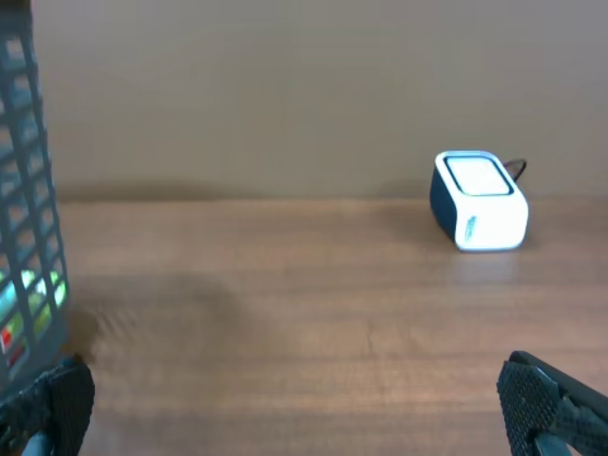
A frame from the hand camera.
Estimate depth: the scanner seen at (478,200).
=> approximately 48.6 cm
How far back from the lens is the spot at pixel (469,33)?
=> approximately 54.1 cm
What's the z-distance of the spot at pixel (4,294) from the camera?
=> approximately 24.9 cm
the depth at the spot at pixel (345,164)?
=> approximately 62.2 cm
